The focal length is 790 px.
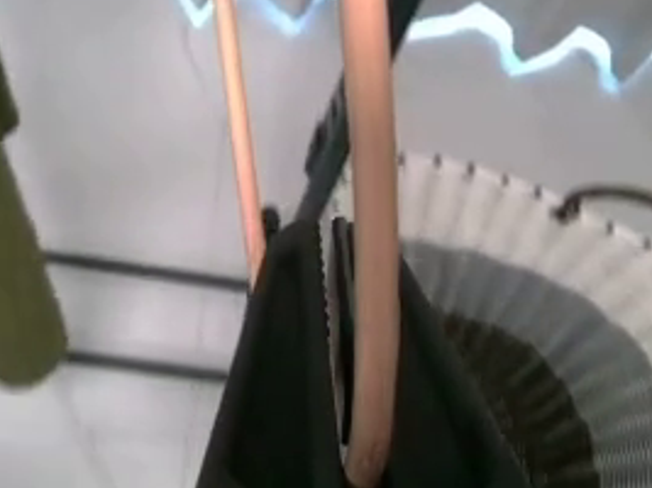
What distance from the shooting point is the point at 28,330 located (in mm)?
603

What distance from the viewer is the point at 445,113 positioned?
4.611 ft

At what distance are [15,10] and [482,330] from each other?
3.000 feet

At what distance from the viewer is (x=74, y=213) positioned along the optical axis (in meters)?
1.168

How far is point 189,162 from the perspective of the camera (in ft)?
4.100

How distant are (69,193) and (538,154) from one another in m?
0.807

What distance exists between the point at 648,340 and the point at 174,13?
92.6 centimetres

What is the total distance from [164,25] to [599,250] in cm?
84.8

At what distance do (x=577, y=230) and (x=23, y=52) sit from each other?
0.922 meters

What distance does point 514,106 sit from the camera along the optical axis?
1456 millimetres

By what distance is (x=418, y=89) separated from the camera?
1413 millimetres

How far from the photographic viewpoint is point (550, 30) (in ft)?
4.789

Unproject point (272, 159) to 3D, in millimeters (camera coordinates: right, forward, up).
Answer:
(-91, 1284, 136)

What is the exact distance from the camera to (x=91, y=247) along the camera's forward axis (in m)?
1.149

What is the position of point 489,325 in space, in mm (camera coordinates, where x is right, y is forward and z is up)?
(208, 1041, -106)

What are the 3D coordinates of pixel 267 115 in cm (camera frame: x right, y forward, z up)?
(-10.1, 131.7, 21.3)

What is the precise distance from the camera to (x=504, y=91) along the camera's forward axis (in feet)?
4.793

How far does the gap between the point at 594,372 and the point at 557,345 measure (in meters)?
0.054
